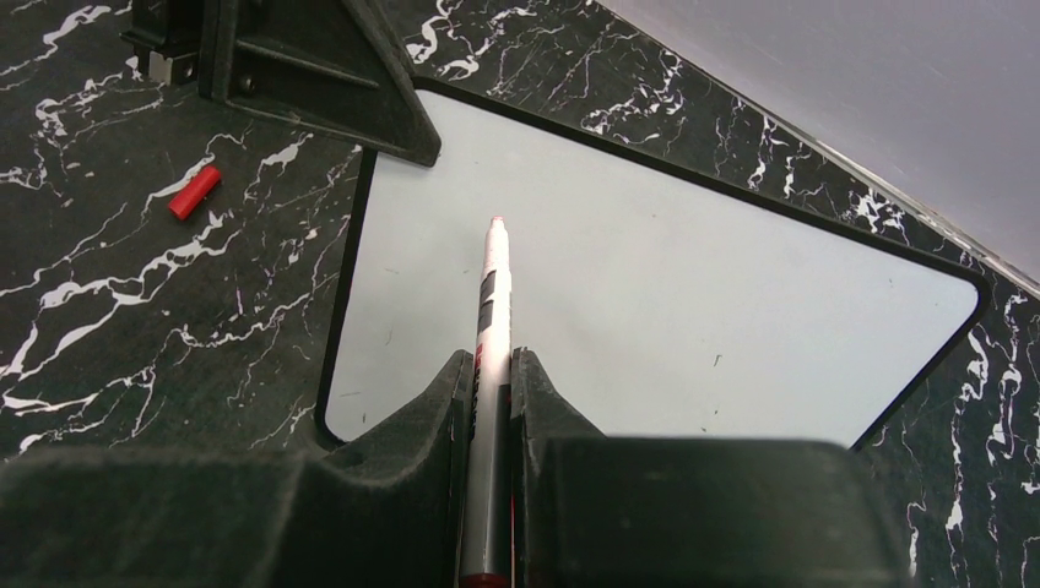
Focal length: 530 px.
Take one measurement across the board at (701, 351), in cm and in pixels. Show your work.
Actual size ≈ 29.0 cm
Opposite edges: (355, 257), (893, 404)
Apparent size = √((893 − 355)² + (404 − 257)²) = 558 px
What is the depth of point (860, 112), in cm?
54.9
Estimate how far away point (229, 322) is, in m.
0.33
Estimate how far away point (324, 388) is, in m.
0.28
